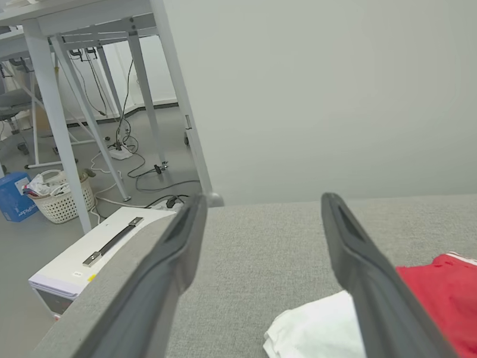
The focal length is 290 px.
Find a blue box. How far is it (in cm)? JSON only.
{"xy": [18, 206], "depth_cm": 132.6}
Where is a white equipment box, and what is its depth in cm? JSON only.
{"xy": [65, 275], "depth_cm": 67.2}
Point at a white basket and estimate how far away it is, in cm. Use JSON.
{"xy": [55, 205], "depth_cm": 121.8}
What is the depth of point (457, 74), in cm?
49.6
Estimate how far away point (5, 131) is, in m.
2.236
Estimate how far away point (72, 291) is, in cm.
64.3
